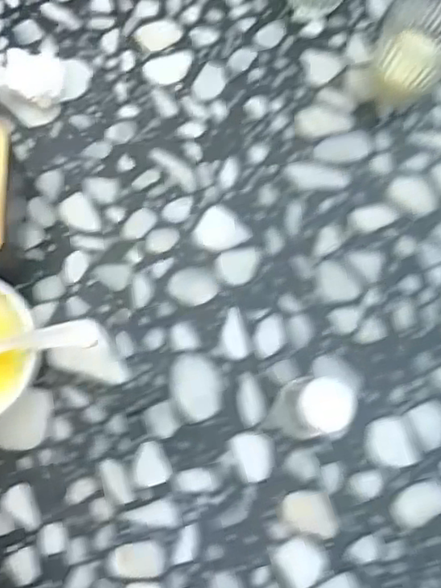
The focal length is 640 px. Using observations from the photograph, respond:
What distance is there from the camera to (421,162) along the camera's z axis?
1.856 feet

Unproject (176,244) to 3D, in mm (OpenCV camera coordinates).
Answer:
(-37, -42, 533)

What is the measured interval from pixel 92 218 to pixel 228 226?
4.52 inches

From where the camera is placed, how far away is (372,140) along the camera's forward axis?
0.568 metres

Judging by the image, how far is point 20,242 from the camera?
20.67 inches

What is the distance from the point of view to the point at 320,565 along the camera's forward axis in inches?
19.60

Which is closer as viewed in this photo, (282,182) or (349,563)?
(349,563)

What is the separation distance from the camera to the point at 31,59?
542mm

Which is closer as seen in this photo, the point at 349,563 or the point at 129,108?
the point at 349,563

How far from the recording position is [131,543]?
1.615 ft

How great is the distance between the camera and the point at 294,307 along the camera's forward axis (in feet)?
1.748

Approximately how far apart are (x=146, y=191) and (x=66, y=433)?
0.209 metres

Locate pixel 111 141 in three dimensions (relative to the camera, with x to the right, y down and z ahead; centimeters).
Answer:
(-9.5, -13.3, 54.9)

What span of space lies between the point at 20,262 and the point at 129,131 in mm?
148

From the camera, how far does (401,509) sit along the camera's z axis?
20.01 inches

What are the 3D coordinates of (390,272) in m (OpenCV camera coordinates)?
(0.142, -0.019, 0.546)

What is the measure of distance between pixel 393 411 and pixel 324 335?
0.259ft

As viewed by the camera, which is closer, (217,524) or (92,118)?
(217,524)

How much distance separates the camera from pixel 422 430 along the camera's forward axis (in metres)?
0.521

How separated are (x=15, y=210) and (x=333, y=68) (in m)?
0.310

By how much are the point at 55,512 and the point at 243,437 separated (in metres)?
0.155
